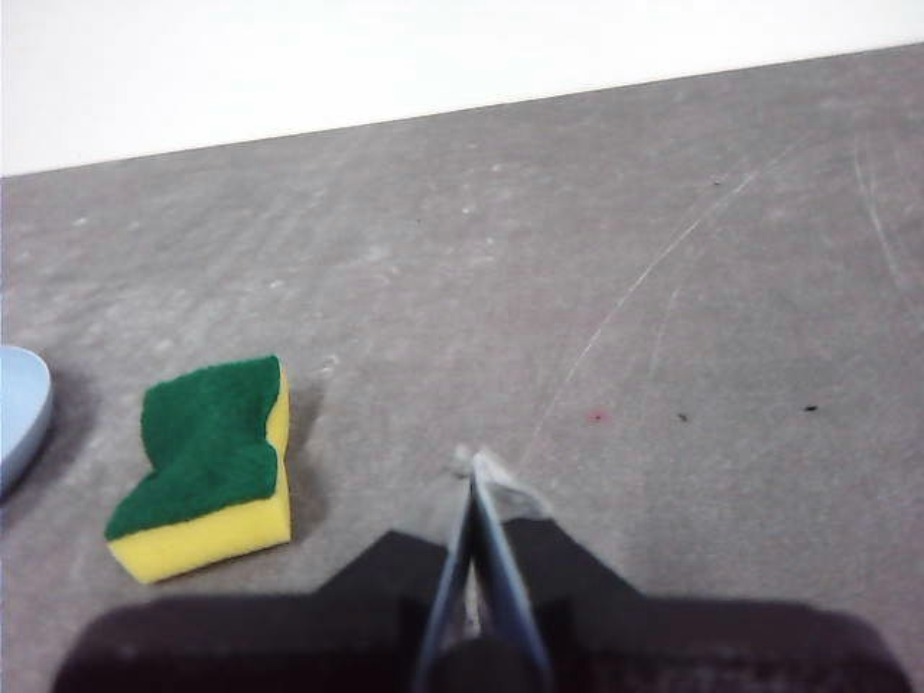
How deep is the sponge near [210, 504] relative to the fingertips, in the gripper's pointing direction in centimeters? Reply in plain English. Answer: Measured along the approach axis, the fingertips are short of the sponge near [210, 504] by 10.1 centimeters.
Could you tell me the side and height adjustment to line the gripper up with the sponge near [210, 504] in centimeters? Reply in plain English. Answer: Aiming the tool tip at the sponge near [210, 504] without moving forward requires 10.3 centimeters to the left and 7.9 centimeters down.
